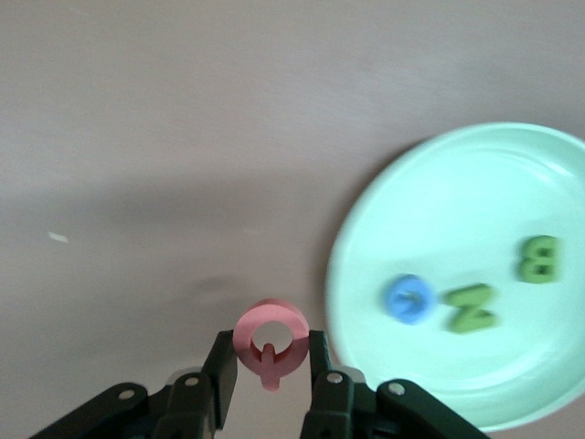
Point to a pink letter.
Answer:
[269,339]

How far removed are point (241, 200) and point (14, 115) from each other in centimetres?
13.9

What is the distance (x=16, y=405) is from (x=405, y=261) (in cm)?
27.4

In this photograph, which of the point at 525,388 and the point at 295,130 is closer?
the point at 295,130

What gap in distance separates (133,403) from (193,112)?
15.8cm

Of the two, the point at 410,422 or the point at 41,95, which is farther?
the point at 41,95

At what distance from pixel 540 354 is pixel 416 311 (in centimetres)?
9.9

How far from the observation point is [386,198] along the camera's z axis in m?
0.209

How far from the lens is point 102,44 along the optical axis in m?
0.198

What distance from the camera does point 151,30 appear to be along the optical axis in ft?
0.652

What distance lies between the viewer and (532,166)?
219mm

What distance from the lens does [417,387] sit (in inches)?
4.31

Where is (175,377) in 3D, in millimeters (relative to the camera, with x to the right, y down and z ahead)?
(-78, 101, 228)

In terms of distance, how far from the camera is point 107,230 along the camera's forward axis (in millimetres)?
217

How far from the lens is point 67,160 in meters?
0.208

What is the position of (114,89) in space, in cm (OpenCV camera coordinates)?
(-10.4, -7.6, 20.3)

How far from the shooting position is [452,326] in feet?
0.772

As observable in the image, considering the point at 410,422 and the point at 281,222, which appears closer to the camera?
the point at 410,422
